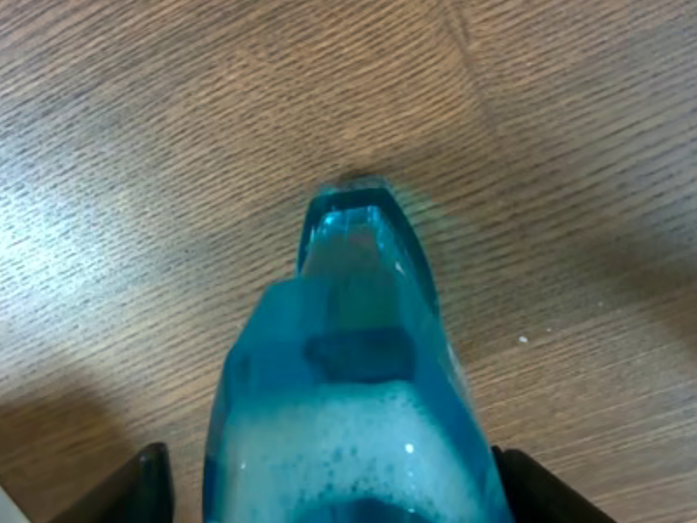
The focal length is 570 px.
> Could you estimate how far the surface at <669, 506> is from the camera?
about 21.0 cm
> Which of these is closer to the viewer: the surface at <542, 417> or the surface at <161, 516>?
the surface at <161, 516>
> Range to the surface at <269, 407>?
about 6.6 cm
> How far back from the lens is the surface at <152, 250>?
about 19.2 cm
